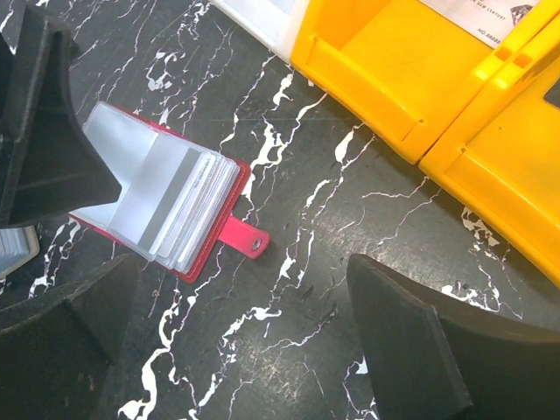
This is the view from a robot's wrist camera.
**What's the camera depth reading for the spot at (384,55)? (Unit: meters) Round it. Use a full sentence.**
In this image, the depth of the spot at (384,55) is roughly 0.30 meters.

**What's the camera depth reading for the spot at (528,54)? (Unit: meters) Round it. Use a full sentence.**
In this image, the depth of the spot at (528,54) is roughly 0.20 meters.

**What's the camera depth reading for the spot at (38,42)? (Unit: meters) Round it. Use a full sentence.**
In this image, the depth of the spot at (38,42) is roughly 0.14 meters.

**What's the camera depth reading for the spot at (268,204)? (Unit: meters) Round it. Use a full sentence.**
In this image, the depth of the spot at (268,204) is roughly 0.30 meters.

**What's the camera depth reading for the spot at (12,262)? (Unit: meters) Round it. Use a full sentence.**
In this image, the depth of the spot at (12,262) is roughly 0.32 meters.

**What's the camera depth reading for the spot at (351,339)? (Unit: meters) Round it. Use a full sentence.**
In this image, the depth of the spot at (351,339) is roughly 0.27 meters.

